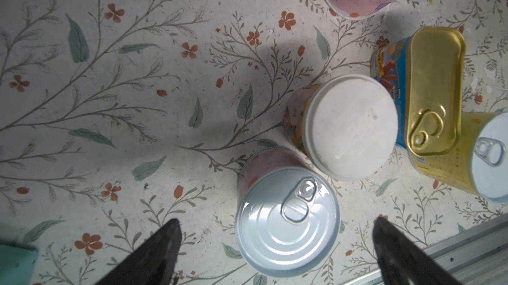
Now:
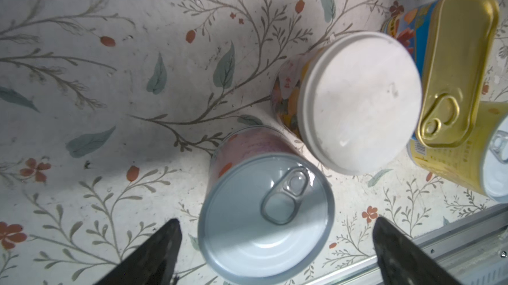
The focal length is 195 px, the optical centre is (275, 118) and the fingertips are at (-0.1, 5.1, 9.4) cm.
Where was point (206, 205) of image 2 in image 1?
[239, 210]
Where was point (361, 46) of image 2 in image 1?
[344, 85]
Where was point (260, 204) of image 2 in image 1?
[280, 208]
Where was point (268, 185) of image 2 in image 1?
[285, 193]
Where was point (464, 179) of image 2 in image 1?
[461, 183]
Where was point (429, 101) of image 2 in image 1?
[414, 117]
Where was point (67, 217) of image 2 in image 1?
[131, 228]
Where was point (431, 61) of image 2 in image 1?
[410, 85]
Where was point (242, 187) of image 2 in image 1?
[265, 195]
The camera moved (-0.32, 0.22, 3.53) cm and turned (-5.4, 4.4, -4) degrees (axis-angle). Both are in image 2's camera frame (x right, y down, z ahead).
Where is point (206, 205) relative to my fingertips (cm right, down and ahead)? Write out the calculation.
In image 1: (239, 210)
Lens distortion: small, but non-square pixels can throw off triangulation
Depth ~ 9.5 cm
Right of the camera ~ -3.4 cm
Down from the camera ~ 4.0 cm
From the fingertips = (right, down, depth) - fingertips = (-3.4, 4.0, 9.5) - (-0.1, 5.1, 9.4) = (-3.3, -1.1, 0.1) cm
Between the fingers? maybe
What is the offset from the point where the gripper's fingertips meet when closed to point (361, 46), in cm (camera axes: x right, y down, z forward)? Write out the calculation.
In image 1: (344, 85)
Lens distortion: small
With the camera's turn undone = (344, 85) rotated by (5.4, -4.4, 4) degrees = (331, 71)
Shift in x = 331 - 361 = -30 px
Pixels from centre = 331 - 275 = 56 px
Depth = (focal length * move right - pixels from centre * move ahead) / shift = (195 * (-0.32) - 56 * 3.53) / (-30) = (-62.4 - 197.68) / (-30) = -260.08 / (-30) = 8.7 cm
Right of the camera ~ 3.8 cm
Down from the camera ~ -3.0 cm
From the fingertips = (right, down, depth) - fingertips = (3.8, -3.0, 8.7) - (-0.1, 5.1, 9.4) = (3.9, -8.1, -0.7) cm
Between the fingers? no
